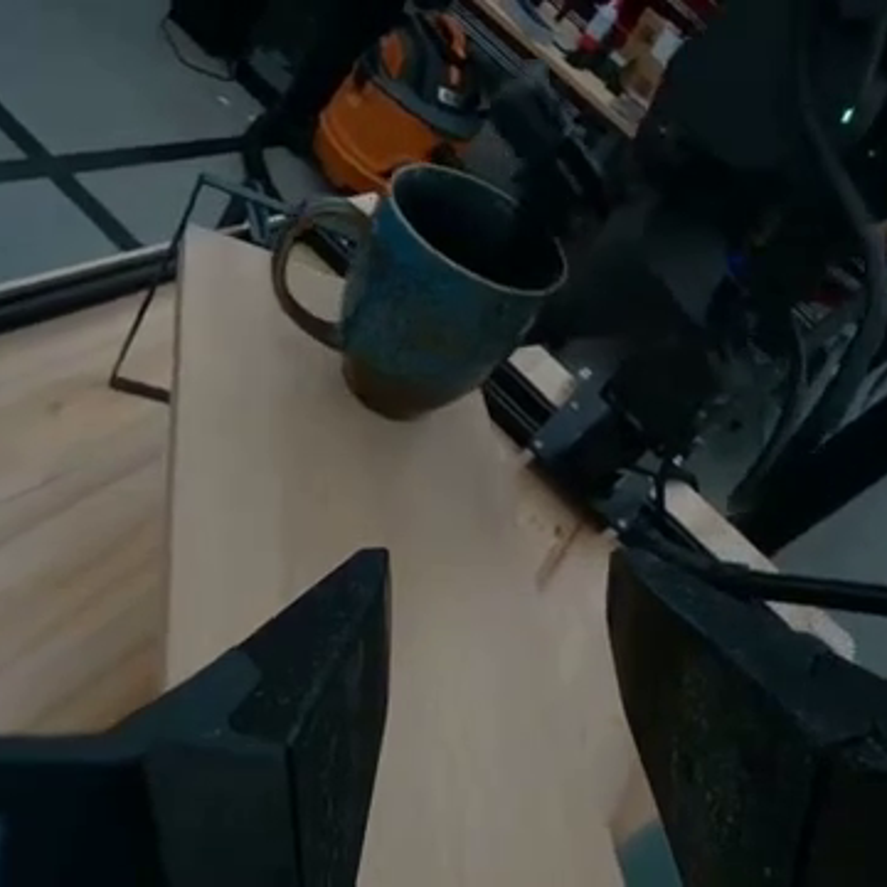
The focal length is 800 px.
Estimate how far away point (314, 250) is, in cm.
78.6
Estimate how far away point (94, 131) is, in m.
2.19
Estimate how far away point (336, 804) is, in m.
0.07
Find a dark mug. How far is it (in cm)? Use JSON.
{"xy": [432, 282], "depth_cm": 36.4}
